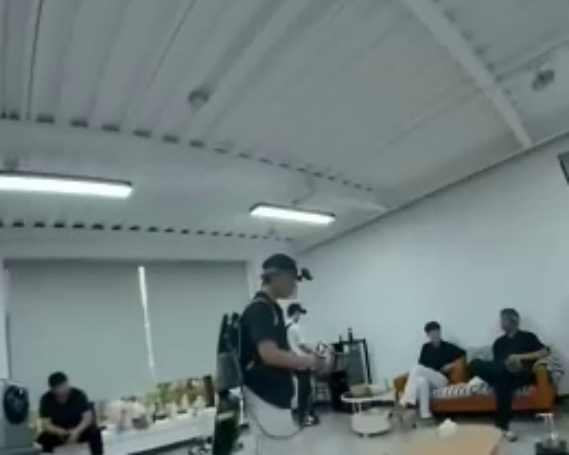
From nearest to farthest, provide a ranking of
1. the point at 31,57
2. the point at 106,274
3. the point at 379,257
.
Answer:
the point at 31,57, the point at 106,274, the point at 379,257

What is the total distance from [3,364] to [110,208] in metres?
2.074

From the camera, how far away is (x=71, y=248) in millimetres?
3416

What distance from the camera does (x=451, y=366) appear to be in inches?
125.76

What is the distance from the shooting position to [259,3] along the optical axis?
166.5 centimetres

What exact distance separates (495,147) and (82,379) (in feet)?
17.234

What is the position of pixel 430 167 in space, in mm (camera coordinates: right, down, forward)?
(1680, -730, 3839)

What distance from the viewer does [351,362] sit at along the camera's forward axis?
4147 millimetres

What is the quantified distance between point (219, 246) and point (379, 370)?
2.804 meters

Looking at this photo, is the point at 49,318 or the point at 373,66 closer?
the point at 373,66

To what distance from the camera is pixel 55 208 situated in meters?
3.007

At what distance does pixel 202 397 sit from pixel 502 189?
441.8 cm

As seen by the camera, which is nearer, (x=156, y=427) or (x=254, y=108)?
(x=254, y=108)

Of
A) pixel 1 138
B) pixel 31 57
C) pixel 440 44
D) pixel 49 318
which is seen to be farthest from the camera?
pixel 49 318

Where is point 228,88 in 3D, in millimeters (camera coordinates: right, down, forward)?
(-353, -944, 2207)

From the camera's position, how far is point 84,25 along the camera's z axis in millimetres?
1473

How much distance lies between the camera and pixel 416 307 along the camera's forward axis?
3.970 metres

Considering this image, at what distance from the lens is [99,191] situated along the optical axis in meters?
2.312

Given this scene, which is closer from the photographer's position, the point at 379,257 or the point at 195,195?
the point at 195,195

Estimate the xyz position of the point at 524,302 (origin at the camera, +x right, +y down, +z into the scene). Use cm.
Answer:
(256.0, 67.6, 313.1)

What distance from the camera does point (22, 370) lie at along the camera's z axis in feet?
8.710

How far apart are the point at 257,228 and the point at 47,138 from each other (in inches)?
124.22

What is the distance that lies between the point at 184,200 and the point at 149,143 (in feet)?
3.623
